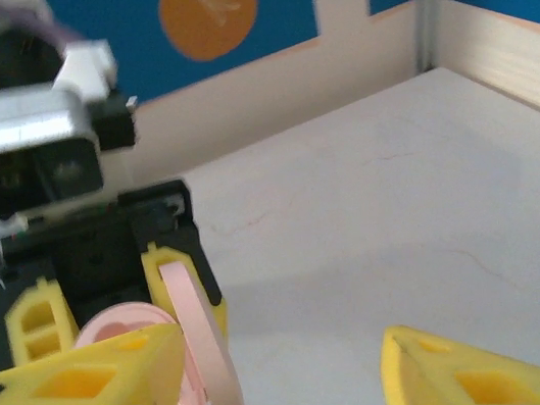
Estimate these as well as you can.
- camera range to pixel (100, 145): 15.2 cm
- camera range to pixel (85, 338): 14.6 cm
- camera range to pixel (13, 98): 13.2 cm
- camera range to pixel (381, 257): 51.1 cm
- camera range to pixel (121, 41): 63.1 cm
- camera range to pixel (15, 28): 20.1 cm
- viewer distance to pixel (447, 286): 45.9 cm
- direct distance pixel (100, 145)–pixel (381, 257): 42.4 cm
